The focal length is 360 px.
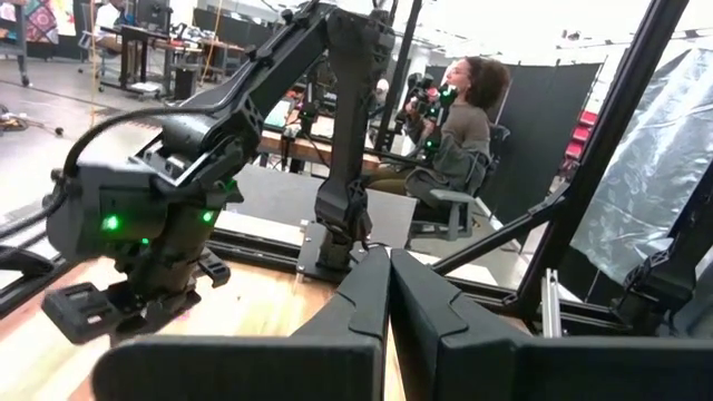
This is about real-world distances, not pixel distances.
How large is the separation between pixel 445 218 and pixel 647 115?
1.421 m

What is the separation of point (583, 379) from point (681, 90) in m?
2.666

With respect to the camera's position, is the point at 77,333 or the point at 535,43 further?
the point at 535,43

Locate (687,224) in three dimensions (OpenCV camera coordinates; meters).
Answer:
(0.574, 0.037, 0.622)

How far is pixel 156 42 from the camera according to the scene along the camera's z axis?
4926mm

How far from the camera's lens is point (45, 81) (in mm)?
4528

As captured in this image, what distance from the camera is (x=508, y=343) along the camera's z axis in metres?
0.040

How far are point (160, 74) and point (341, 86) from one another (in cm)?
575.9

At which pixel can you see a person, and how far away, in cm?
(462, 123), 188.0 cm

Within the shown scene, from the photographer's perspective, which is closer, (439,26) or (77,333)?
(77,333)

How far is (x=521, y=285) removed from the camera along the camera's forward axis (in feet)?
2.132

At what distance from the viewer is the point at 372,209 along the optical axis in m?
1.550

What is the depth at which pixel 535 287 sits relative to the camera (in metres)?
0.633

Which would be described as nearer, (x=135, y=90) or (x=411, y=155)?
(x=411, y=155)

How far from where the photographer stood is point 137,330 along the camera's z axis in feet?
1.149

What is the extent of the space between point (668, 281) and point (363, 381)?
2.706 ft

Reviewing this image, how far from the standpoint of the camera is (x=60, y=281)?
1.528 ft

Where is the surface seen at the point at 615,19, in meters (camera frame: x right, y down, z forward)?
(2.967, -2.125, 4.120)
